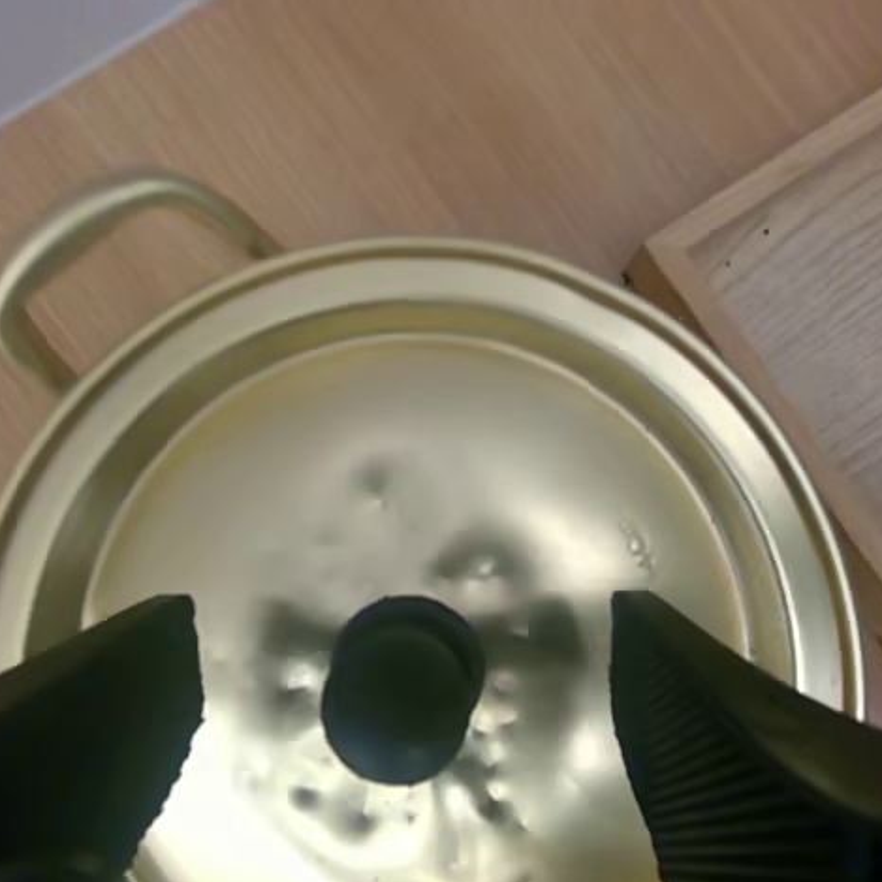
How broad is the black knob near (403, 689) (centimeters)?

2.3 centimeters

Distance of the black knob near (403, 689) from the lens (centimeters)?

11.2 centimeters

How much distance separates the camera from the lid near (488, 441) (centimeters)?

14.7 centimeters

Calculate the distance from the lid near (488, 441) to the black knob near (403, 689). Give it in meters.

0.054 meters

